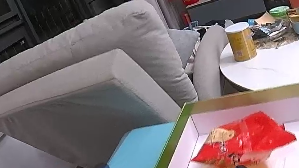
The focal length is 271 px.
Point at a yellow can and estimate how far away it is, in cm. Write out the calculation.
Pixel: (241, 41)
Edges: (235, 23), (247, 60)
Size in the image = sqrt((247 - 235)^2 + (60 - 23)^2) = 39 px
True size ≈ 13.4 cm
Depth = focal length * true size / size in the image = 271 * 13.4 / 39 = 93.1 cm
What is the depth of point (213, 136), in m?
0.36
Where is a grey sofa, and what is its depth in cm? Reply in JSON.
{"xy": [95, 77], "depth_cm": 49.8}
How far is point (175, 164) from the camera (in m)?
0.38
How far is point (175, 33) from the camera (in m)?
0.84
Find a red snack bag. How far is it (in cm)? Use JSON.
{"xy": [245, 141], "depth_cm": 32.2}
